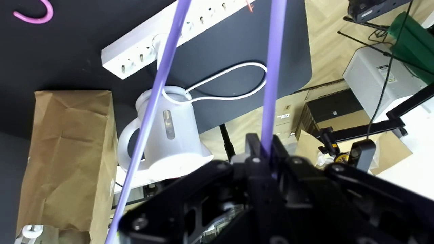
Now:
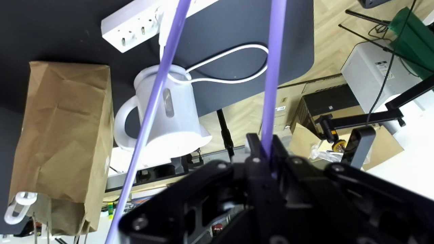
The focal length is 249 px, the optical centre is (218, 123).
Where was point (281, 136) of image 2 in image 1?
[286, 142]
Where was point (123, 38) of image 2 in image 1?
[123, 66]
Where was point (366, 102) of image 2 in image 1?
[370, 106]
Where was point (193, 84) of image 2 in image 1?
[193, 104]
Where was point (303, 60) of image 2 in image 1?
[301, 75]
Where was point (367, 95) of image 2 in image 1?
[370, 100]
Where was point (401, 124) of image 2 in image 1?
[403, 133]
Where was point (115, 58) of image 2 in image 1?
[116, 84]
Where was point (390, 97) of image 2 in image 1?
[394, 101]
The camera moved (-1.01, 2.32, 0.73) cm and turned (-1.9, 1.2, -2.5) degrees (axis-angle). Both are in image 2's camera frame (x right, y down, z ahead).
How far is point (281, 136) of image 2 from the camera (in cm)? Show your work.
Match in image 1: (286, 142)
Lens distortion: small
Corrected for the turn = (286, 142) rotated by (1.9, -1.2, 2.5) degrees = (280, 136)
Parallax in x = 280 - 281 = -1 px, too small to triangulate
Estimated depth ~ 339.5 cm
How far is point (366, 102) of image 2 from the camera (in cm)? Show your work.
Match in image 1: (370, 106)
Lens distortion: small
Corrected for the turn = (370, 106) rotated by (1.9, -1.2, 2.5) degrees = (364, 104)
Parallax in x = 364 - 366 = -2 px, too small to triangulate
Estimated depth ~ 202.5 cm
